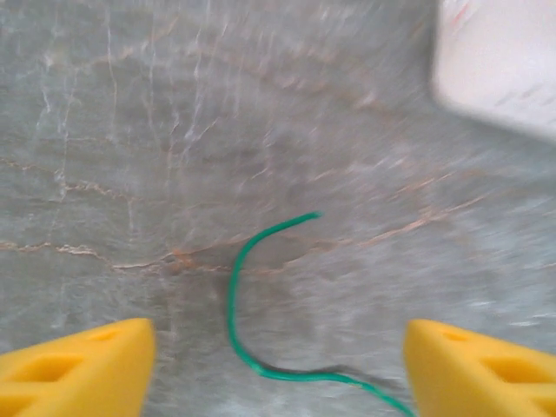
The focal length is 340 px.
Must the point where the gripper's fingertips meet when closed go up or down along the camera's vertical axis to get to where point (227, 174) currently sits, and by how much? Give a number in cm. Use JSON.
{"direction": "up", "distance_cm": 5.1}

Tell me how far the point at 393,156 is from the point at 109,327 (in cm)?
15.0

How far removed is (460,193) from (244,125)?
4.69 inches

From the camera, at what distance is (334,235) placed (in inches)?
6.46

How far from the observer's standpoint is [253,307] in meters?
0.151

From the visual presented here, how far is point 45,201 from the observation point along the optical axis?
142 mm

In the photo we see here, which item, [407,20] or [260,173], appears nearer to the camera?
[260,173]

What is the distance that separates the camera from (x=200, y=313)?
0.147 meters

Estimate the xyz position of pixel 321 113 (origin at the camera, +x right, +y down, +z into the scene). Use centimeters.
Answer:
(2.4, -4.9, 17.3)

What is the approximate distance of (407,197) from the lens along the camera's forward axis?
0.175 metres

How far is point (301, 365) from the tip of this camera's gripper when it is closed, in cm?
6.8

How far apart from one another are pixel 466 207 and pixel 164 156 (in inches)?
6.15

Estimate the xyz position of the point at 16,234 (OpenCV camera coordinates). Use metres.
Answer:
(-0.105, 0.010, 0.138)

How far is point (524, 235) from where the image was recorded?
0.607 ft

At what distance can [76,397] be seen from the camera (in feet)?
0.199

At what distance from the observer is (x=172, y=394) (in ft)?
0.457

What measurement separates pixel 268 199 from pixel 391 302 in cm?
7.7

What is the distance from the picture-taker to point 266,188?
0.529 feet

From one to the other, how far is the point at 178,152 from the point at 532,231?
19.3 centimetres

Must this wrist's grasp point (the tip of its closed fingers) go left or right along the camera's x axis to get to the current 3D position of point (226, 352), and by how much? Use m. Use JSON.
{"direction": "left", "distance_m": 0.022}

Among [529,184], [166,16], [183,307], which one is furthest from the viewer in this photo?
[529,184]

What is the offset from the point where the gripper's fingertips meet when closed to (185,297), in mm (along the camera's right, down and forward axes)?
(-39, 3, 53)

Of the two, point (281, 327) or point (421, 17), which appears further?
point (421, 17)

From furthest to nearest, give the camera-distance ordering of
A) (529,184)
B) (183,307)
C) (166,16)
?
1. (529,184)
2. (166,16)
3. (183,307)

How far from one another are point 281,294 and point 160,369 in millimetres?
59

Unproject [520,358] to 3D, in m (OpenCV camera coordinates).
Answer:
(0.051, 0.031, 0.070)

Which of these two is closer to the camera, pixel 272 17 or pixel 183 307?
pixel 183 307
